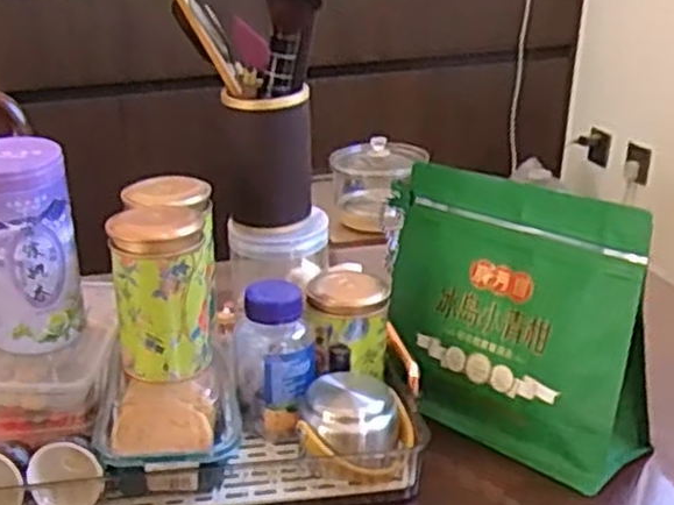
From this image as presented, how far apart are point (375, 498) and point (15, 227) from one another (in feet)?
1.092

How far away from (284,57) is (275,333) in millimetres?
212

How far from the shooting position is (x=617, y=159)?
2.142 metres

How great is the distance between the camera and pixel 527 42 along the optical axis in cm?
222.5

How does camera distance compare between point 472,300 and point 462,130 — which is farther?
point 462,130

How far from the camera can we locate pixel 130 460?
0.575 meters

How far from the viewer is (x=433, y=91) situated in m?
2.166

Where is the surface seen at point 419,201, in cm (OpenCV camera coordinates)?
(6.9, -4.2, 73.8)

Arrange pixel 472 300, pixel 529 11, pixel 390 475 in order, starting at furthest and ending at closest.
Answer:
pixel 529 11
pixel 472 300
pixel 390 475

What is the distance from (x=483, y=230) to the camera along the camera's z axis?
2.286ft

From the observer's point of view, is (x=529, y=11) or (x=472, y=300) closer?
(x=472, y=300)

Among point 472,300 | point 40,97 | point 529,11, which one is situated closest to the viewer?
point 472,300

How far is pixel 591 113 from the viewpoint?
2238 millimetres

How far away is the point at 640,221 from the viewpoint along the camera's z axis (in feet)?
1.996

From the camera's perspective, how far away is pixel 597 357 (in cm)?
63.0

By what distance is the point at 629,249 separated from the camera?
61.7 centimetres

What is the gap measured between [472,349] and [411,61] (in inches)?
59.01

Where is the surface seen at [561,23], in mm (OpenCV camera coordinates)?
(548, -560, 2227)

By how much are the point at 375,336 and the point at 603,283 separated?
6.78 inches

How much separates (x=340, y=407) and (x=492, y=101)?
5.607 feet

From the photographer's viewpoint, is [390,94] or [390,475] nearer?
[390,475]

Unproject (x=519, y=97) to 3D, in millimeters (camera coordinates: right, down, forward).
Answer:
(459, -391, 2263)

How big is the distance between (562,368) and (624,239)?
10.6cm
